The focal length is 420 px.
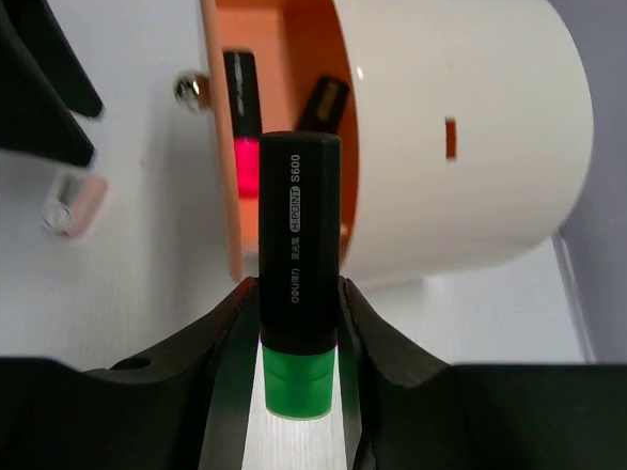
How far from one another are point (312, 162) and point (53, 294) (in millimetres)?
356

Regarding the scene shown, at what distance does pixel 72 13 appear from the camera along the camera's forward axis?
1.579ft

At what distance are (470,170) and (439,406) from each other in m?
0.231

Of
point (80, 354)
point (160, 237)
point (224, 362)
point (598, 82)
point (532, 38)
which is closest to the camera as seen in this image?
point (224, 362)

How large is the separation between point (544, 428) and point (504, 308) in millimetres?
500

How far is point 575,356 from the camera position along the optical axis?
481 mm

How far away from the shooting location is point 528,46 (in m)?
0.254

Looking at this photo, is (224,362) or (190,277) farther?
(190,277)

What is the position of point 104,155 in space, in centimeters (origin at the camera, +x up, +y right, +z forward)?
(8.3, -21.7, 43.5)

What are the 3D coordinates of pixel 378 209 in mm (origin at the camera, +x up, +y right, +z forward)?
(14, 36, 232)

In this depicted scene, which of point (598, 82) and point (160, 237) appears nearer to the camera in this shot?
point (160, 237)

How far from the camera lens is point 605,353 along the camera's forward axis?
493mm

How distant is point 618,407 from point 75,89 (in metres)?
0.323

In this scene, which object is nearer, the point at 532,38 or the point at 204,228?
the point at 532,38

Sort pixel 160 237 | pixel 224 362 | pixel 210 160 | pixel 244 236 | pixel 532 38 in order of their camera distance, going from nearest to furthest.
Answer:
pixel 224 362
pixel 244 236
pixel 532 38
pixel 160 237
pixel 210 160

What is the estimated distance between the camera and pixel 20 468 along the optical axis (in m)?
0.031

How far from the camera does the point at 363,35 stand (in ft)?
0.741

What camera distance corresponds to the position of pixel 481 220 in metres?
0.264

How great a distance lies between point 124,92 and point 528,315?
526 mm

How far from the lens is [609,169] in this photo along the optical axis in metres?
0.498

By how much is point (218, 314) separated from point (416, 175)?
0.518 feet

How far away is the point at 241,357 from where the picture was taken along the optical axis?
0.307 ft

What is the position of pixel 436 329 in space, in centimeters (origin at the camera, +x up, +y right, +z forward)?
(-10.3, 13.4, 45.3)
